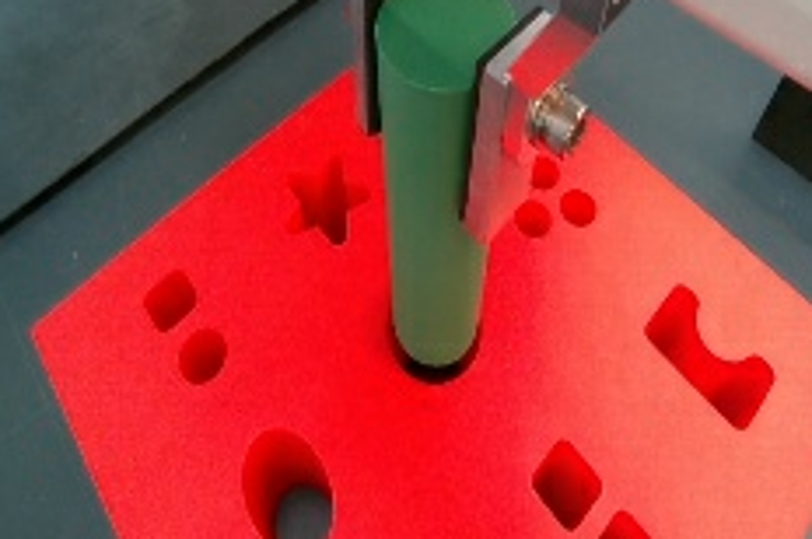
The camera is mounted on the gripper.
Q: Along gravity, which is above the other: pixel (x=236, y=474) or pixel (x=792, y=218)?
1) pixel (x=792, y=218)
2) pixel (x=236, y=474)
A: 2) pixel (x=236, y=474)
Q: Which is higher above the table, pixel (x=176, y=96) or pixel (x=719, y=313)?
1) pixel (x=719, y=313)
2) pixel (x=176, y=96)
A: 1) pixel (x=719, y=313)
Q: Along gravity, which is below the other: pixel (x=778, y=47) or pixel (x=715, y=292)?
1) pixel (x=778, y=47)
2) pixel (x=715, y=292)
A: 2) pixel (x=715, y=292)
